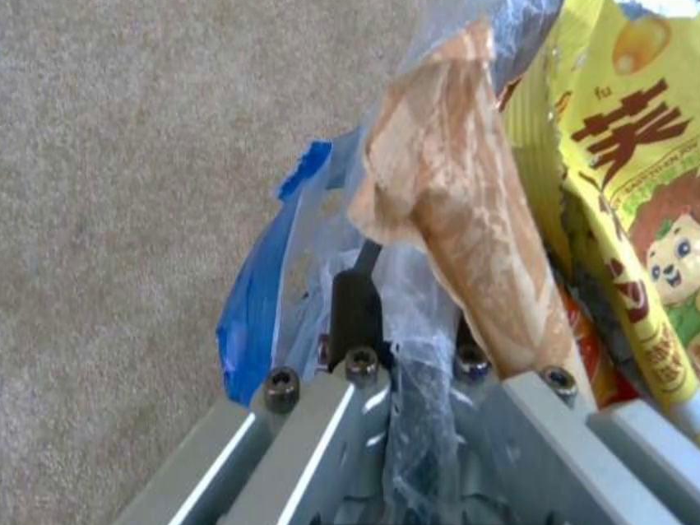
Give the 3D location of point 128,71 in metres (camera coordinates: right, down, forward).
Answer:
(-0.234, -0.152, 0.425)

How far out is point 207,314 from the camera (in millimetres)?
384

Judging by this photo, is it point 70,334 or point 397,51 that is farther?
point 397,51

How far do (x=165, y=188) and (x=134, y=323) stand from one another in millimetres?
107

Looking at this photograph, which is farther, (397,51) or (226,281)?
(397,51)

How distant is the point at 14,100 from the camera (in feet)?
1.231

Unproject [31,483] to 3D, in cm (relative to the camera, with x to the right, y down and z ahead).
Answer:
(-24.2, 12.6, 30.2)

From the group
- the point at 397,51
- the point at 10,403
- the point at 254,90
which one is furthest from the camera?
the point at 397,51

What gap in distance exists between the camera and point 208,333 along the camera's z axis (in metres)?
0.380

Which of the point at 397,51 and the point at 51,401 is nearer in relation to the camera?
the point at 51,401

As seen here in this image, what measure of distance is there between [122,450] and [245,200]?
0.687ft

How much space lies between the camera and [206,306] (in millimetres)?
386

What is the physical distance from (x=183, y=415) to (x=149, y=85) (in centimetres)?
26.3

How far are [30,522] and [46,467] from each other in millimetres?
29

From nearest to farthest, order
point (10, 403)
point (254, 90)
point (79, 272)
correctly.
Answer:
point (10, 403) → point (79, 272) → point (254, 90)

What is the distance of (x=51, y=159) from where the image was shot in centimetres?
37.3

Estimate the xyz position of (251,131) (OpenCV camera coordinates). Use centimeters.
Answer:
(-11.2, -11.2, 45.7)

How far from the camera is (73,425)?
32.2 cm

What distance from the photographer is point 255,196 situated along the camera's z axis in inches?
17.18

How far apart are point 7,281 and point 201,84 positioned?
233mm

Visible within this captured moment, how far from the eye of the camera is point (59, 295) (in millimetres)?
344

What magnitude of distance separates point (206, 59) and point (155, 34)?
5.6 centimetres

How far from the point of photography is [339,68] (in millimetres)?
530
